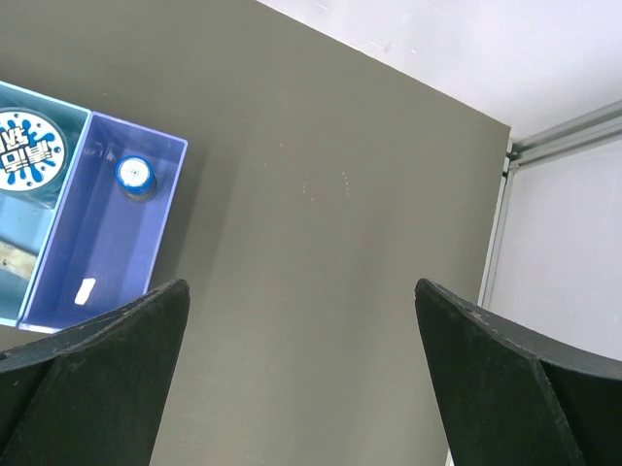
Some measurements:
gripper aperture needed for the grey-capped blue bottle @ (133, 174)? Round it. -> ~3 centimeters
Work out how far the round blue tin @ (23, 145) is from the camera's viewpoint. Round it. -> ~27 centimeters
The violet-blue bin @ (58, 281) from the grey-capped blue bottle @ (133, 174), distance? Round it. -> ~11 centimeters
